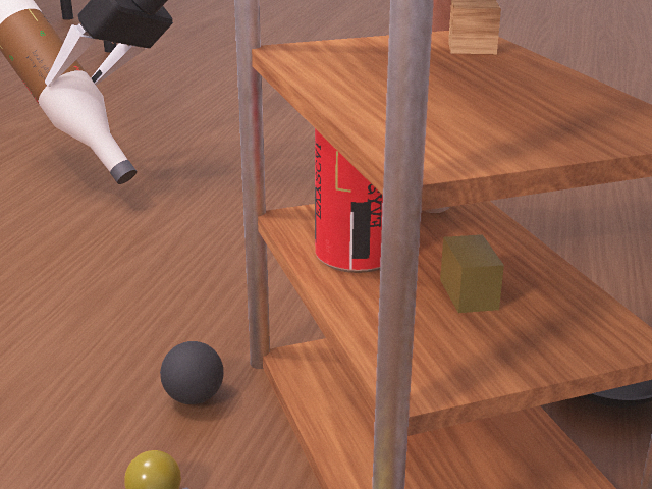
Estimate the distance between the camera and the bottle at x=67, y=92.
Roughly 110.4 centimetres from the viewpoint.
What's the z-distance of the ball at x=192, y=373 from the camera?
About 74.2 centimetres from the camera.
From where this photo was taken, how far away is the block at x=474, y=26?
It's 66.2 centimetres away.
